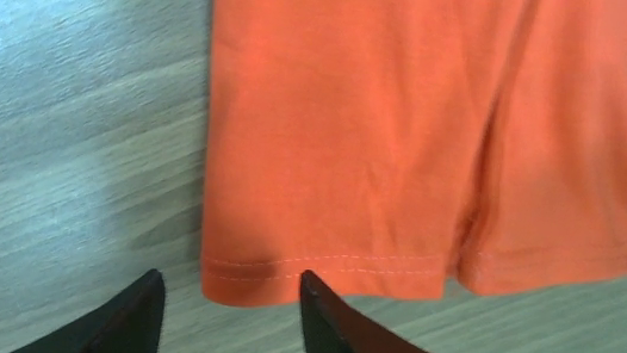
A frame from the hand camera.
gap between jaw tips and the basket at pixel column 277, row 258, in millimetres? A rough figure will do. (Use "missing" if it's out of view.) missing
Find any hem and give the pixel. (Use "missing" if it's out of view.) column 329, row 268
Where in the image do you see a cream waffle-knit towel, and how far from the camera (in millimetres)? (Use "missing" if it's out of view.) missing
